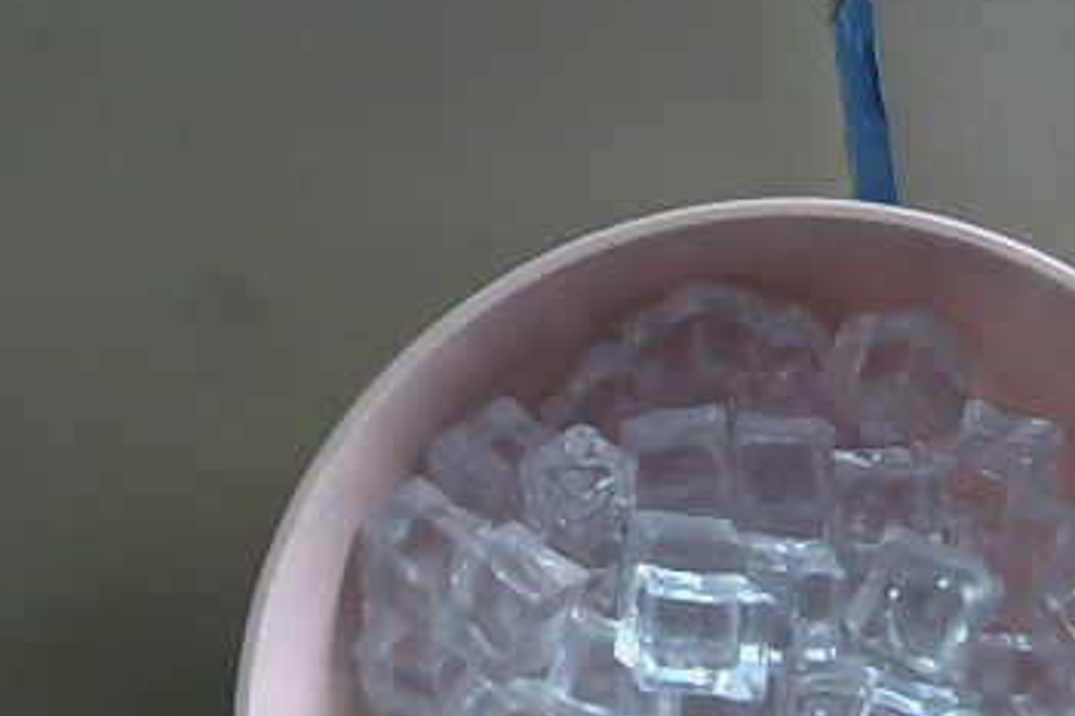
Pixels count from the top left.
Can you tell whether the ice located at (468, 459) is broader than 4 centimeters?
No.

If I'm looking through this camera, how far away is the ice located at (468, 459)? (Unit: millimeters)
Depth: 306 millimeters.

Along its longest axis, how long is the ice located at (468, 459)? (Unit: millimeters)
26 millimeters or so.

